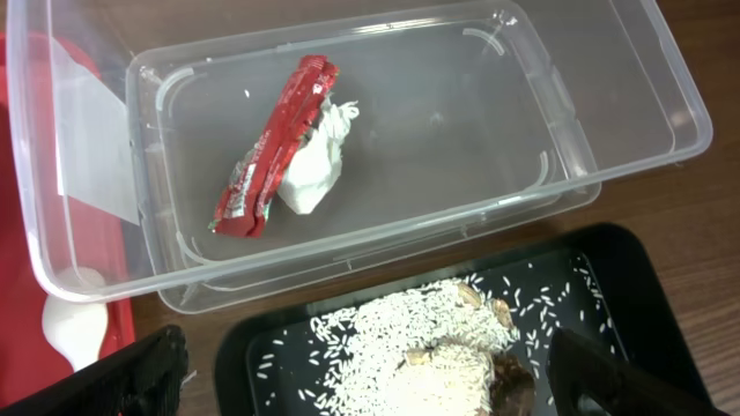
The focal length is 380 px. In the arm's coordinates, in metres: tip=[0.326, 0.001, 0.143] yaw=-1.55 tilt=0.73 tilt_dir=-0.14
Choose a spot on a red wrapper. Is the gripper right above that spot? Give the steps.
Red wrapper: at (256, 179)
Going straight down, the gripper lands at: (331, 329)
Gap right in the picture: about -0.048 m
Gap up in the picture: about 0.081 m
Picture right, in the arm's axes = (cos(yaw), sin(yaw)) = (cos(-1.55), sin(-1.55)) = (0.021, -1.000)
Picture up, in the arm's axes = (-sin(yaw), cos(yaw)) = (1.000, 0.021)
Move = gap right * picture right + gap up * picture up = -0.048 * (0.021, -1.000) + 0.081 * (1.000, 0.021) = (0.080, 0.050) m
Target = tip + move = (0.326, 0.001) + (0.080, 0.050) = (0.406, 0.051) m
Length of the move = sqrt(0.080^2 + 0.050^2) = 0.094 m
Lined up (within 0.02 m)? 0.094 >= 0.02, so no
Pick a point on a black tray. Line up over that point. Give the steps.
Black tray: at (597, 254)
Going straight down, the gripper lands at: (331, 329)
Gap right in the picture: about 0.184 m
Gap up in the picture: about 0.051 m
Picture right, in the arm's axes = (cos(yaw), sin(yaw)) = (cos(-1.55), sin(-1.55)) = (0.021, -1.000)
Picture up, in the arm's axes = (-sin(yaw), cos(yaw)) = (1.000, 0.021)
Move = gap right * picture right + gap up * picture up = 0.184 * (0.021, -1.000) + 0.051 * (1.000, 0.021) = (0.055, -0.183) m
Target = tip + move = (0.326, 0.001) + (0.055, -0.183) = (0.381, -0.182) m
Length of the move = sqrt(0.055^2 + (-0.183)^2) = 0.191 m
Lined up already (within 0.02 m)? 0.191 >= 0.02, so no
